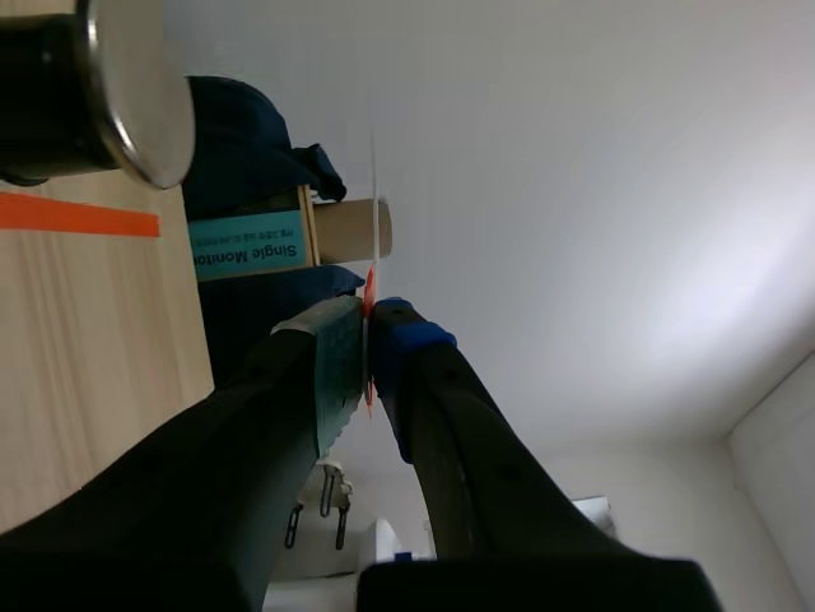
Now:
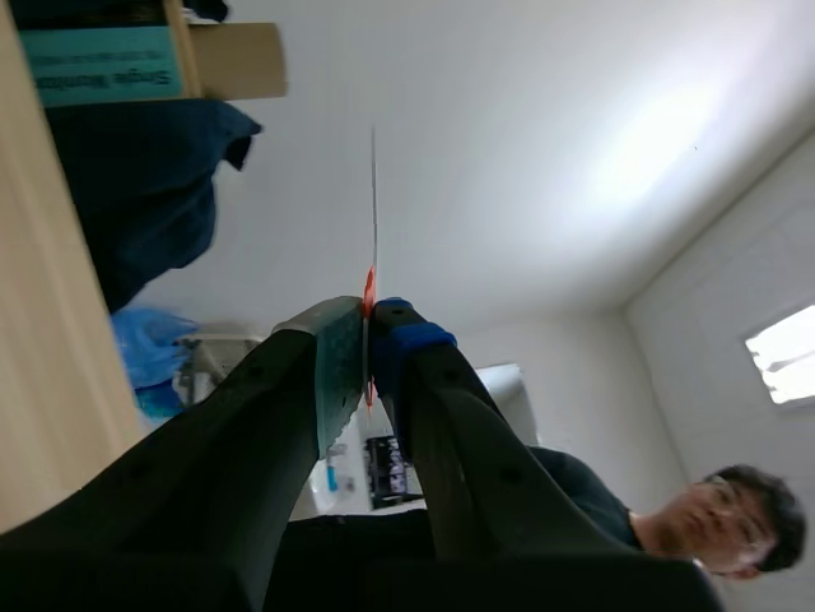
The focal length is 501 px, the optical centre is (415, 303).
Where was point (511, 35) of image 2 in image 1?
[586, 182]
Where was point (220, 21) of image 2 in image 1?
[339, 200]
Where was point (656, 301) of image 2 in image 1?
[761, 431]
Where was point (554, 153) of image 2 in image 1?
[635, 283]
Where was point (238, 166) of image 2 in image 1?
hidden
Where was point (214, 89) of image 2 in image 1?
[329, 256]
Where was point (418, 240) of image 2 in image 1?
[498, 367]
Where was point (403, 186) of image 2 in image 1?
[484, 317]
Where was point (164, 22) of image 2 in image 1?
[297, 206]
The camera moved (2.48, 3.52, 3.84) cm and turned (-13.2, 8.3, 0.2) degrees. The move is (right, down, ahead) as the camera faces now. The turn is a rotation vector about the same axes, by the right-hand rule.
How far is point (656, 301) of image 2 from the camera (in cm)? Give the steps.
Same point in image 1: (761, 431)
Lens distortion: small
Corrected for the turn = (761, 431) rotated by (13.2, -8.3, -0.2) degrees = (655, 306)
Disparity in y = 306 - 301 = 5 px, too small to triangulate
Depth by eye ≈ 232.9 cm
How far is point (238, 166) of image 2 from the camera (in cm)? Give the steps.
Same point in image 1: hidden, so can't triangulate
Depth by eye ≈ 67.4 cm
